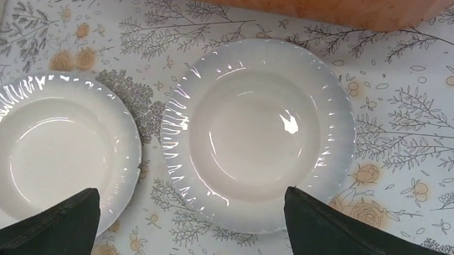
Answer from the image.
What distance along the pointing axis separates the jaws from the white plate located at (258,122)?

about 6.1 inches

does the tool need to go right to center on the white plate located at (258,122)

yes

